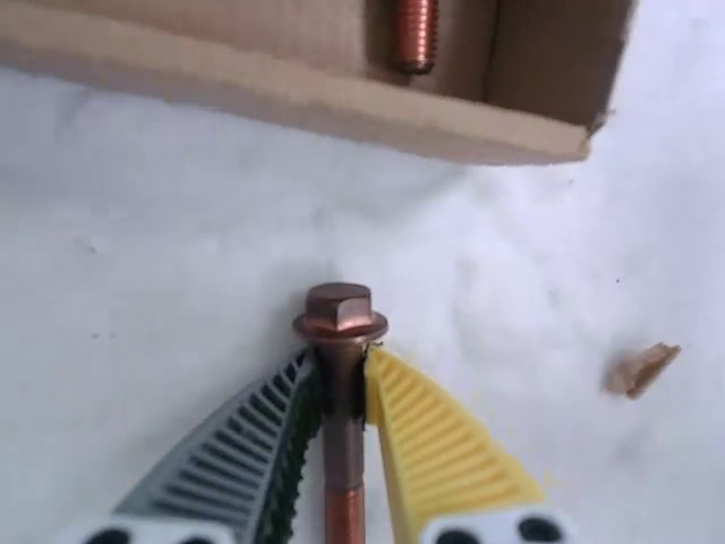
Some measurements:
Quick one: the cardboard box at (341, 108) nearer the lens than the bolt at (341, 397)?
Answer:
yep
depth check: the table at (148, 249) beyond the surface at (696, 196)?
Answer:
nope
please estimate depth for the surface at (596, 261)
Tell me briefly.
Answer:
The surface at (596, 261) appears at a camera distance of 17.1 cm.
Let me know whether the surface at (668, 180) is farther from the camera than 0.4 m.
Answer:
nope
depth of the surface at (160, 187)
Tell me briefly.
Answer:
Measured from the camera, the surface at (160, 187) is 14.1 cm away.
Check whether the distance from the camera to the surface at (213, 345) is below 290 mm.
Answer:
yep
